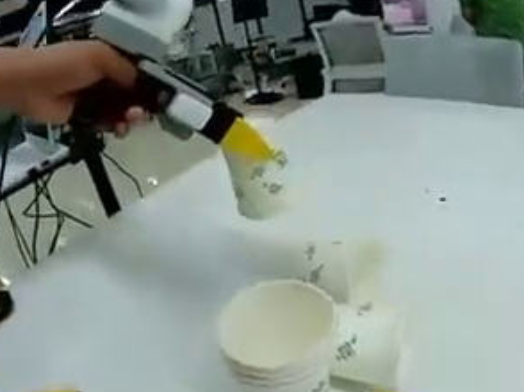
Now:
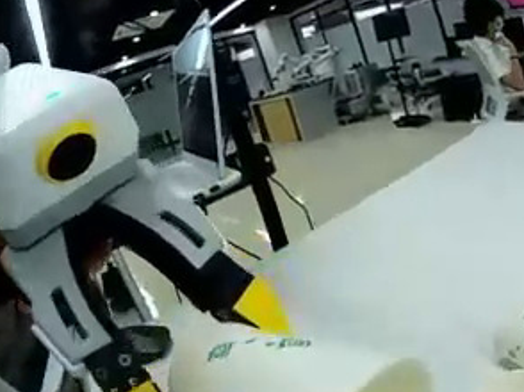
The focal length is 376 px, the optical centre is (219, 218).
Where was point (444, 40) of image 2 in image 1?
[303, 21]
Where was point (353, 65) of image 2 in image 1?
[210, 45]
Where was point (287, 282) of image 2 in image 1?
[112, 244]
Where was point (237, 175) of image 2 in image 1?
[65, 150]
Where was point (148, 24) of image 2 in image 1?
[7, 7]
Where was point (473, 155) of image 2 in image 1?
[300, 125]
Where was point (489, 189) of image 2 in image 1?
[308, 154]
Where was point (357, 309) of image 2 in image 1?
[171, 259]
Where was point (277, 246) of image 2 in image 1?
[110, 213]
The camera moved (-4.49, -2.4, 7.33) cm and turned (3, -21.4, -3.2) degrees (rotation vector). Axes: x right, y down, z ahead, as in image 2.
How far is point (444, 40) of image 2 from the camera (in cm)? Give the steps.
Same point in image 1: (303, 21)
Lens distortion: too large to triangulate
Estimated depth ≈ 400.2 cm
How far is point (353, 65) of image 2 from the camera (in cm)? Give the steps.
Same point in image 1: (210, 45)
Lens distortion: too large to triangulate
Estimated depth ≈ 500.8 cm
